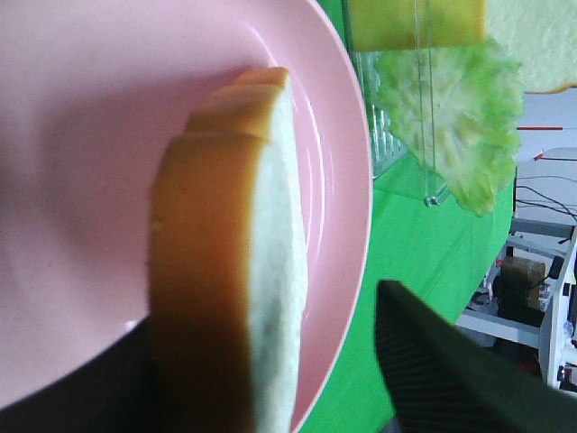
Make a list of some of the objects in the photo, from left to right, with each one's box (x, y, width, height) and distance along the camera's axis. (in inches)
1. pink plate: [0, 0, 372, 429], 5.4 in
2. yellow cheese slice: [348, 0, 137, 51], 9.7 in
3. green lettuce leaf: [375, 40, 149, 176], 9.0 in
4. white bread slice: [485, 0, 92, 93], 11.5 in

